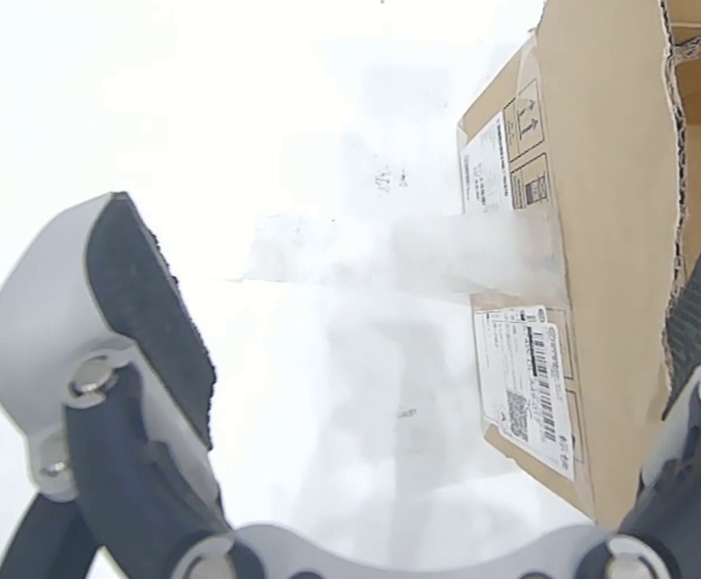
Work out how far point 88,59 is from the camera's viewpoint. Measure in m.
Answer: 0.379 m
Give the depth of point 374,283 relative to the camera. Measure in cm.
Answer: 39.7 cm
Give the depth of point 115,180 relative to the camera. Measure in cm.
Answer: 38.1 cm
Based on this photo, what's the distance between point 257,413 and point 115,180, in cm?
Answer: 18.2 cm
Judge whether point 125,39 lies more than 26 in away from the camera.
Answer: nope
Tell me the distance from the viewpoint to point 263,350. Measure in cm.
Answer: 39.0 cm
